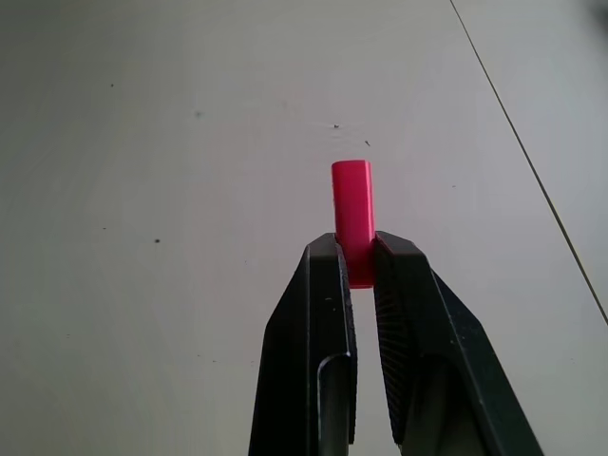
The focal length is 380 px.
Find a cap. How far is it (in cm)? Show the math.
Position in the image: (352, 205)
Endpoints: (350, 161), (359, 288)
Size in pixels = √((359 - 350)² + (288 - 161)²) = 127 px
True size ≈ 3.3 cm
Depth = focal length × true size / size in pixels = 380 × 3.3 / 127 = 9.9 cm
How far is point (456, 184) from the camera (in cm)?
21.7
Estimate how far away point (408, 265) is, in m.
0.076
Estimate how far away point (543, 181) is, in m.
0.226
